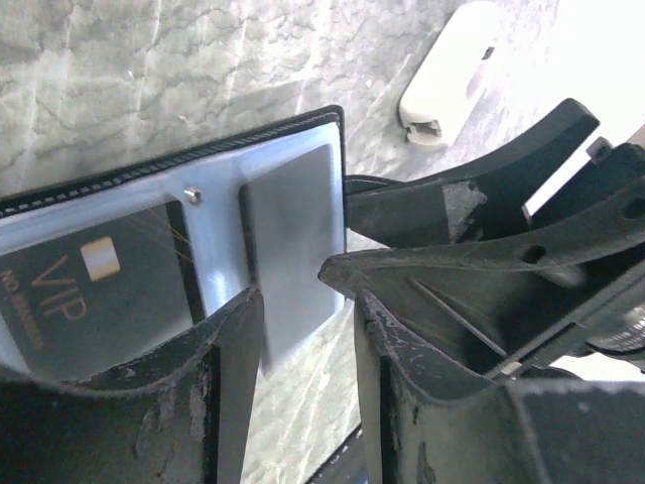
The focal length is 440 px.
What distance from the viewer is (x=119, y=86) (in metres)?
0.133

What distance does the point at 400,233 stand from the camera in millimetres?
218

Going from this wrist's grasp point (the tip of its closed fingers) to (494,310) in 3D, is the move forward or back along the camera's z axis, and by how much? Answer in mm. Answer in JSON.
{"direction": "forward", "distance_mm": 23}

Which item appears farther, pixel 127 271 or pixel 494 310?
pixel 494 310

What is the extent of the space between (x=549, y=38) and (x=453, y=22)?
0.933 ft

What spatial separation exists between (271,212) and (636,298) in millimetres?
138

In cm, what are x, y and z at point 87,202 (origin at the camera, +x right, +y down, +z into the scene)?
(-6.7, -1.1, 12.3)

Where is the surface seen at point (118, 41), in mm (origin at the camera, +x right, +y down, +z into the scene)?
(-61, -60, 130)

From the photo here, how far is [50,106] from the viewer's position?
0.120 metres

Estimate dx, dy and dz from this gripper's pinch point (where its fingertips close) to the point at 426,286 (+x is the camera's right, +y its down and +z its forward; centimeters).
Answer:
(4.6, -0.1, 2.2)

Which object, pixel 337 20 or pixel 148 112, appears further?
pixel 337 20

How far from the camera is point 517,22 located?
395 millimetres

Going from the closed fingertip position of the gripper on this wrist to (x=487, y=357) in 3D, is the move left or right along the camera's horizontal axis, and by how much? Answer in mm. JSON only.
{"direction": "right", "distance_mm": 72}

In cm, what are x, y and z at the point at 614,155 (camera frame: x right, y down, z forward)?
(11.7, -3.5, 17.2)

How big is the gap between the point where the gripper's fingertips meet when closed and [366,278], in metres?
0.034

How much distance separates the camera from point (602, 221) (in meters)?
0.141

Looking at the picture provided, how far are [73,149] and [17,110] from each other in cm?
1.7

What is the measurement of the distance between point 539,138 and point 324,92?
100mm

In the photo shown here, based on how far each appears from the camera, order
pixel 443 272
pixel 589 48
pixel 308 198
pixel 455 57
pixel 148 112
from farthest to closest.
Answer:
pixel 589 48
pixel 455 57
pixel 308 198
pixel 443 272
pixel 148 112

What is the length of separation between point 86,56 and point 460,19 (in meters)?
0.240

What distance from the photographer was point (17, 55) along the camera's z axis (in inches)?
4.40

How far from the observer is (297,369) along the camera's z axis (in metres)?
0.251

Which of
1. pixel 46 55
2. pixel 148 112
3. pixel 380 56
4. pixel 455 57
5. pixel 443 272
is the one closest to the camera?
pixel 46 55

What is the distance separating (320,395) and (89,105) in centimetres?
21.7

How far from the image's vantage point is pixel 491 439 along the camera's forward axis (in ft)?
0.123

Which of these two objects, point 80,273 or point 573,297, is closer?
point 80,273

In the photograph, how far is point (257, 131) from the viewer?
0.559 feet
